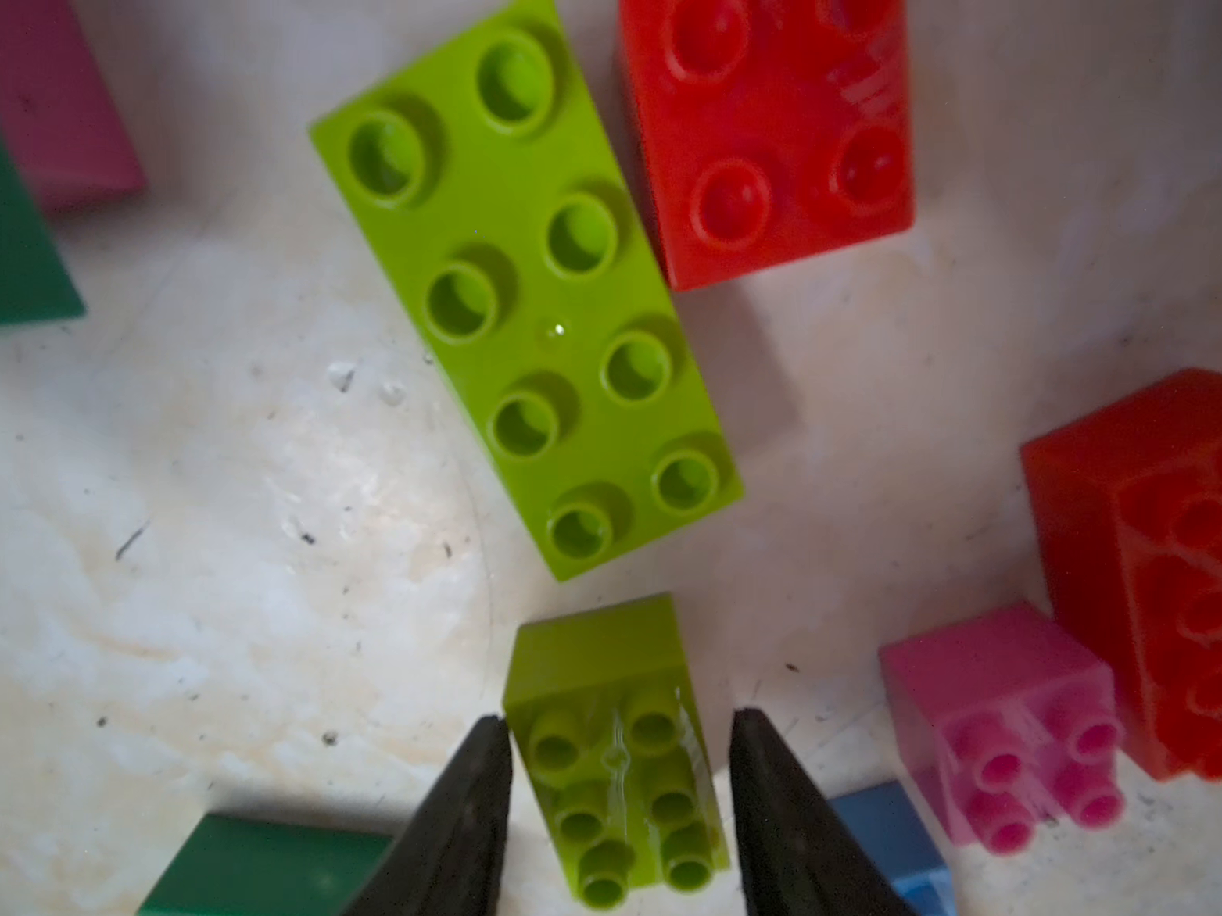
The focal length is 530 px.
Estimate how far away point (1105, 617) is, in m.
0.093
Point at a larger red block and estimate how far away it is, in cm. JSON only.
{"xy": [1191, 569], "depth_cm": 8.4}
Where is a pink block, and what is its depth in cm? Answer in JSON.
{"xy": [1004, 723], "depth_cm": 9.2}
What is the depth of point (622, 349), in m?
0.069
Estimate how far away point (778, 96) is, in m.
0.061
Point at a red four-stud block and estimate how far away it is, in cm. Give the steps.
Location: (765, 139)
Opposite edges: (641, 146), (911, 133)
Size in the image = √((911 − 641)² + (146 − 133)²) = 270 px
Real size ≈ 3.1 cm
Depth = focal length × real size ÷ size in the image = 530 × 3.1 ÷ 270 = 6.1 cm
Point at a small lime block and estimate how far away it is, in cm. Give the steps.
Location: (619, 778)
Opposite edges: (529, 776), (700, 738)
Size in the image = √((700 − 529)² + (776 − 738)²) = 175 px
Real size ≈ 2.9 cm
Depth = focal length × real size ÷ size in the image = 530 × 2.9 ÷ 175 = 8.8 cm
